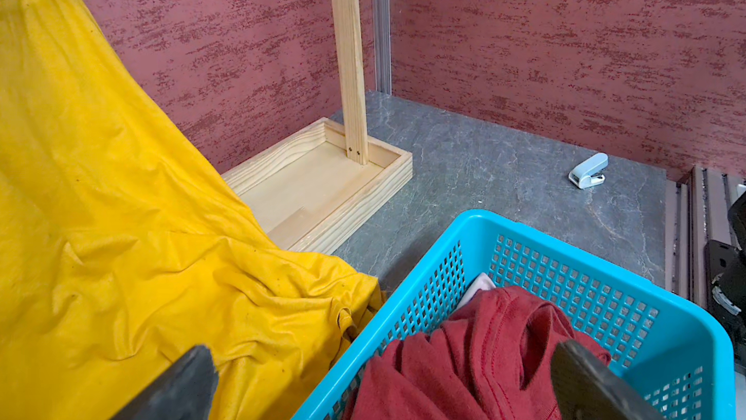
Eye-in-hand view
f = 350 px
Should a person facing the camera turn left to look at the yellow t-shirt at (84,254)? no
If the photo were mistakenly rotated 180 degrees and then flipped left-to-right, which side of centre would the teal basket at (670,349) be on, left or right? right
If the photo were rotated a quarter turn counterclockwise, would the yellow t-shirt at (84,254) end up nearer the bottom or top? bottom
